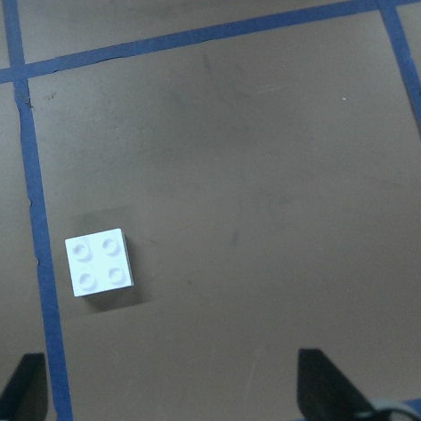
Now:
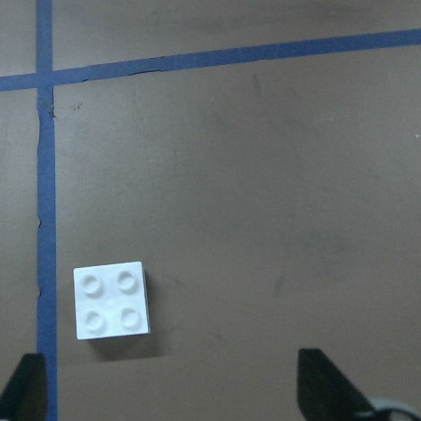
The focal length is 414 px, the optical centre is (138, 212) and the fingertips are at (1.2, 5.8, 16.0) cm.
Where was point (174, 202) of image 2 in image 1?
[143, 174]
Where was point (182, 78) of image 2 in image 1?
[141, 63]
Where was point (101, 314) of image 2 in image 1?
[91, 275]
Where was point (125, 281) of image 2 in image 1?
[108, 246]
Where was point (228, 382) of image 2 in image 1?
[200, 317]
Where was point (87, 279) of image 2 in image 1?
[77, 247]
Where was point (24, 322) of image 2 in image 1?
[28, 288]
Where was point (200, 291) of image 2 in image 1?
[172, 247]
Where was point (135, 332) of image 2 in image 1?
[121, 285]
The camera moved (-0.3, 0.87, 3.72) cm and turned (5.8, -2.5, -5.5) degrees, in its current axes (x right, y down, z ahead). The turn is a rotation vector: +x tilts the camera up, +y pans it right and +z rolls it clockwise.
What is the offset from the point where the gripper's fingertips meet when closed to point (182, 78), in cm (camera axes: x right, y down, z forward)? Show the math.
Same point in image 1: (141, 63)
Lens distortion: small
With the camera's turn undone = (141, 63) rotated by (-5.8, 2.5, 5.5) degrees = (171, 110)
Shift in y = 110 − 78 = 32 px
Pixels from centre = 110 − 212 = -102 px
Depth = (focal length × move down − pixels from centre × move ahead) / shift = (414 × 0.87 − (-102) × 3.72) / 32 = (360.18 − (-379.44)) / 32 = 739.62 / 32 = 23.1 cm
Right of the camera = (x − centre x) × depth / focal length = (182 − 138) × 23.1 / 414 = 2.5 cm
Down from the camera = (y − centre y) × depth / focal length = (78 − 212) × 23.1 / 414 = -7.5 cm
Offset = (right, down, depth) − fingertips = (2.5, -7.5, 23.1) − (1.2, 5.8, 16.0) = (1.3, -13.3, 7.1) cm
If I closed now, would that point be between the fingertips? no
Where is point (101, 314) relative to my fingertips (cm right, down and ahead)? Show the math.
Same point in image 1: (91, 275)
Lens distortion: small
With the camera's turn undone = (91, 275) rotated by (-5.8, 2.5, 5.5) degrees = (101, 314)
Shift in x = 101 − 101 = 0 px, too small to triangulate
Depth ≈ 18.1 cm
Right of the camera = (x − centre x) × depth / focal length = (101 − 138) × 18.1 / 414 = -1.6 cm
Down from the camera = (y − centre y) × depth / focal length = (314 − 212) × 18.1 / 414 = 4.5 cm
Offset = (right, down, depth) − fingertips = (-1.6, 4.5, 18.1) − (1.2, 5.8, 16.0) = (-2.8, -1.3, 2.1) cm
If I closed now, would that point be between the fingertips? no
